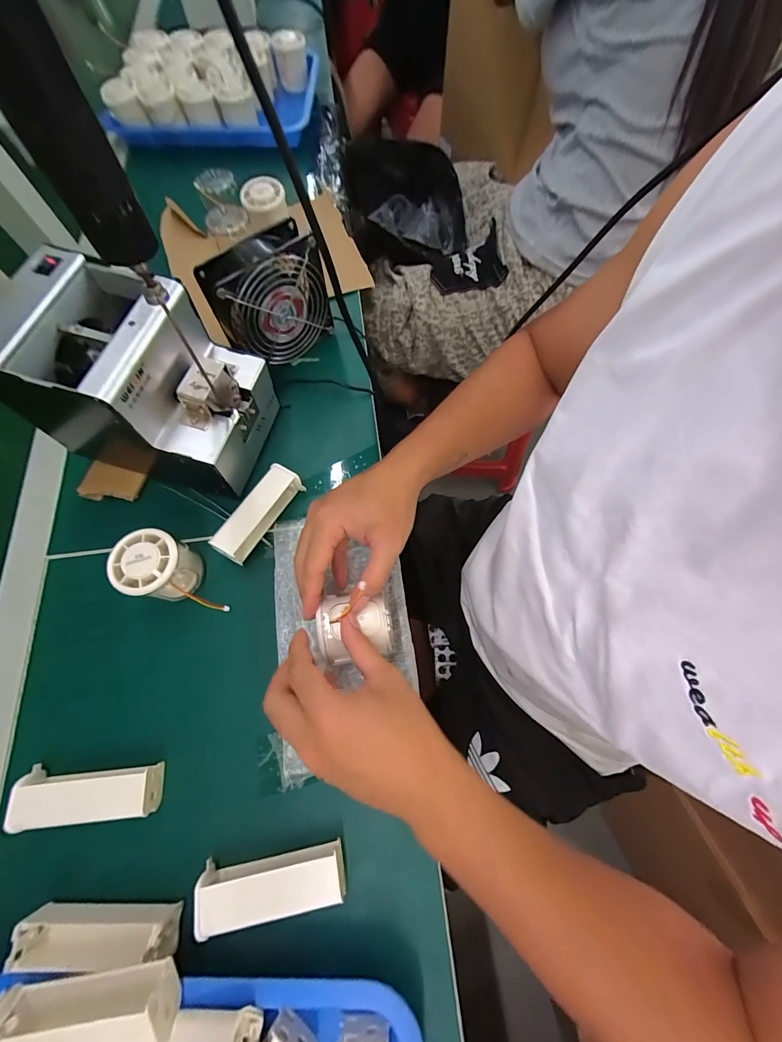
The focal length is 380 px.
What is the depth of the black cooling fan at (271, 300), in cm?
41.6
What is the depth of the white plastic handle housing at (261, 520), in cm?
38.1
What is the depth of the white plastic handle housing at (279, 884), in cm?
27.9
